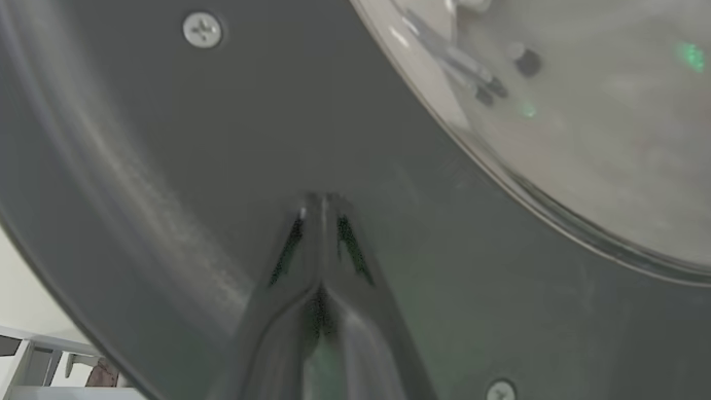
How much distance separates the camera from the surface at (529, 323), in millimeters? about 116 mm
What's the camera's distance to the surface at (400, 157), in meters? about 0.109 m
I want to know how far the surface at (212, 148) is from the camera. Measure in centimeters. about 9.4 cm
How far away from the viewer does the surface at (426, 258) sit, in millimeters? about 110 mm
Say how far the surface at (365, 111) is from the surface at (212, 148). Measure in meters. about 0.033 m
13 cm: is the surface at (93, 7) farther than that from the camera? no
